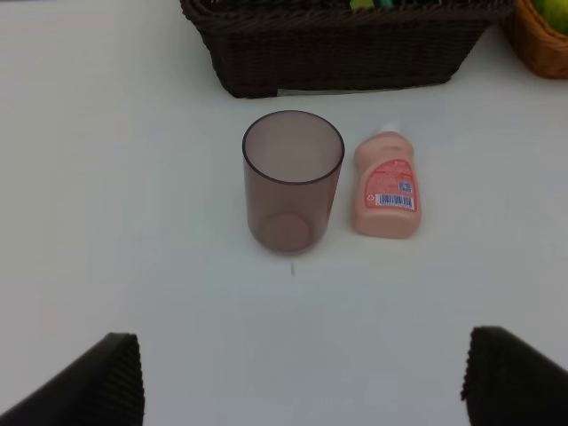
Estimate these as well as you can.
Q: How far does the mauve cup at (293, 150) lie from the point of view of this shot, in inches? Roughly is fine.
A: 15
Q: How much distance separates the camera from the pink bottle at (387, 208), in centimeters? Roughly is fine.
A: 42
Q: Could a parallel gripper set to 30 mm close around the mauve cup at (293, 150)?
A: No.
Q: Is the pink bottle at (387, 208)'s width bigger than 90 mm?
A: No.
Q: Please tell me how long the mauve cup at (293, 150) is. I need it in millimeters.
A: 109
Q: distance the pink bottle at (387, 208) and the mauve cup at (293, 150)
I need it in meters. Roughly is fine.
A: 0.09
